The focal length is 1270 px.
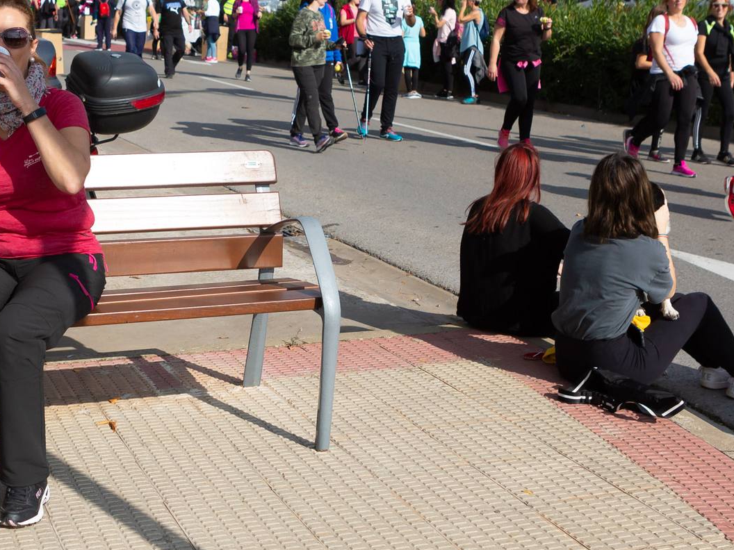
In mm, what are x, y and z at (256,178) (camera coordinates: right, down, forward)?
(-465, -406, 5302)

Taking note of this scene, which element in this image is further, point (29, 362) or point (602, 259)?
point (602, 259)

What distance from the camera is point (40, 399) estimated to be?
13.0ft

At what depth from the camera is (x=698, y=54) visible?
12.6 metres

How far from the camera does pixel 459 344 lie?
6.18 m

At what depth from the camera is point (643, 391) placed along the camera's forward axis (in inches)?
206

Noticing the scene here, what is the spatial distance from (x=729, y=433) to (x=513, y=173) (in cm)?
158

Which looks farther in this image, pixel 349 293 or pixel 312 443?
pixel 349 293

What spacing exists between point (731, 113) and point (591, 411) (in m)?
8.86

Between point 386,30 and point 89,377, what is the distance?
957cm

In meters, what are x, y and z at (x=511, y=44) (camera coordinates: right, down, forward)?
(1.48, -2.38, 13.28)

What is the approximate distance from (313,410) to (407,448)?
536 mm

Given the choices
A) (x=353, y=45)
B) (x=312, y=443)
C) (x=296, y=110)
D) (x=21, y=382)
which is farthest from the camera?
(x=353, y=45)

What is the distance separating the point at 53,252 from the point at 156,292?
2.15 feet

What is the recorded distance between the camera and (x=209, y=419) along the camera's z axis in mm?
4966

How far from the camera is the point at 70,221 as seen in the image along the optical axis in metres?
4.33

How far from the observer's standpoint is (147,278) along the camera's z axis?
7.59m

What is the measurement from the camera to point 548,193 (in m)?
11.2

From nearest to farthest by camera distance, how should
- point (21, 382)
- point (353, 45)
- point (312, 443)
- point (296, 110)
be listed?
point (21, 382), point (312, 443), point (296, 110), point (353, 45)

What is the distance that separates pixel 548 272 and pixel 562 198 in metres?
4.83

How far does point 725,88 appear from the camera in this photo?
43.6 ft

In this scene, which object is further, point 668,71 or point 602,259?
point 668,71

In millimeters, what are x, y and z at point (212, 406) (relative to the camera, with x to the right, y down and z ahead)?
(-626, 532, 5118)
